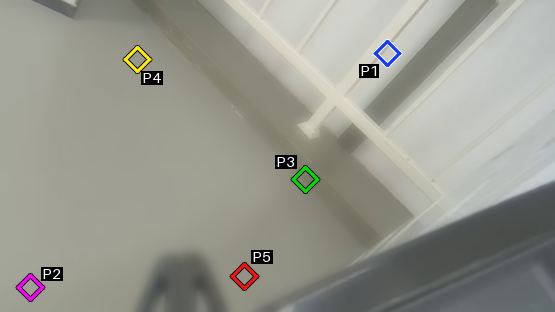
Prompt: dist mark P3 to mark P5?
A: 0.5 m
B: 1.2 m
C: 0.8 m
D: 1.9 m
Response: A

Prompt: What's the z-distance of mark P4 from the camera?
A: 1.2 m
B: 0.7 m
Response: A

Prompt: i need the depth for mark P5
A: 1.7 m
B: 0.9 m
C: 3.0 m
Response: B

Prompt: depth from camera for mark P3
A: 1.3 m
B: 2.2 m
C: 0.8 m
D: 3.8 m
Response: A

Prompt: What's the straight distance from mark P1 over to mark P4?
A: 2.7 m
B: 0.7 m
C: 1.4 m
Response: B

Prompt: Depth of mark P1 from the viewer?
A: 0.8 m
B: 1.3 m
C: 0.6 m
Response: B

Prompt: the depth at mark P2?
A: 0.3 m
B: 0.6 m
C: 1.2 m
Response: B

